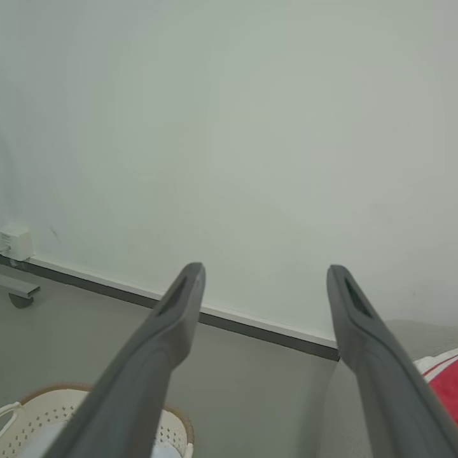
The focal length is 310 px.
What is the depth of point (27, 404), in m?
0.479
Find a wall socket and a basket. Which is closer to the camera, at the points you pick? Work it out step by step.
Wall socket: at (14, 237), depth ≈ 93.3 cm
Basket: at (45, 409), depth ≈ 50.0 cm
Depths: 50.0 < 93.3
Answer: basket
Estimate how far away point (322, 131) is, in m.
0.630
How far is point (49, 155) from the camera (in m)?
0.827
